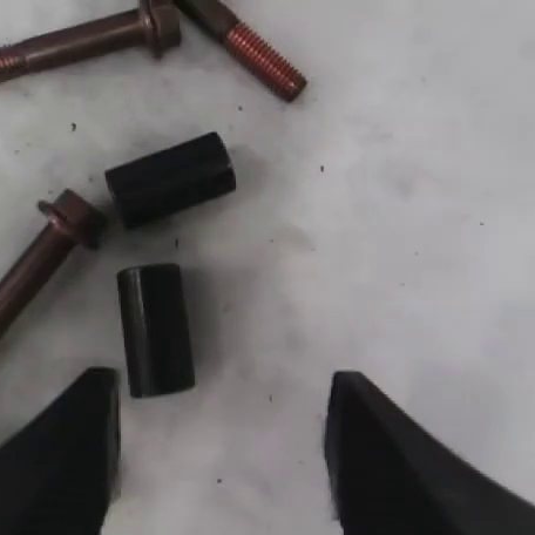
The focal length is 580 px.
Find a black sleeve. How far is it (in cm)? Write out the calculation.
Pixel: (155, 330)
Opposite edges: (148, 266), (163, 394)
Span in pixels = √((163 − 148)² + (394 − 266)²) = 129 px
True span ≈ 3.4 cm
Depth = focal length × true span / span in pixels = 580 × 3.4 / 129 = 15.3 cm
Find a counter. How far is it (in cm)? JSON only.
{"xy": [428, 235], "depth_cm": 17.6}
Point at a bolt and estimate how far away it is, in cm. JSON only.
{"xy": [0, 310], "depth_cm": 15.9}
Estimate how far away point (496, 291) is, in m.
0.174
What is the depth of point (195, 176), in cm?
16.2
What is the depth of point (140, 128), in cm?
17.8
